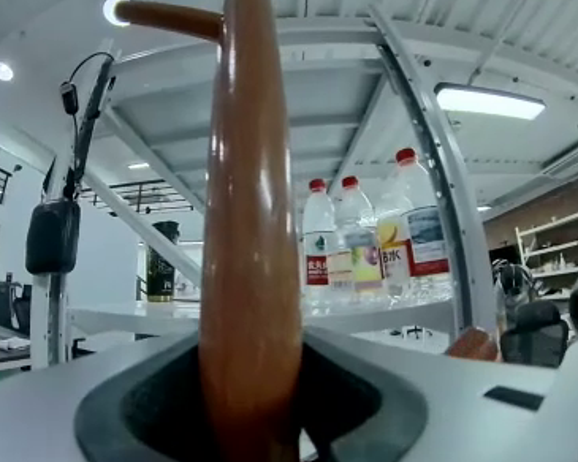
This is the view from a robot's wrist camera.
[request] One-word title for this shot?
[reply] Workspace
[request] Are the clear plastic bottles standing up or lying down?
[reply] standing upright
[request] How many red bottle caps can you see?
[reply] There are three red bottle caps in view.
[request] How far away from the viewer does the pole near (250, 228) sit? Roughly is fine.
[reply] 9 cm
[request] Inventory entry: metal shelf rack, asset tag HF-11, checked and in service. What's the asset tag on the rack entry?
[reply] HF-11
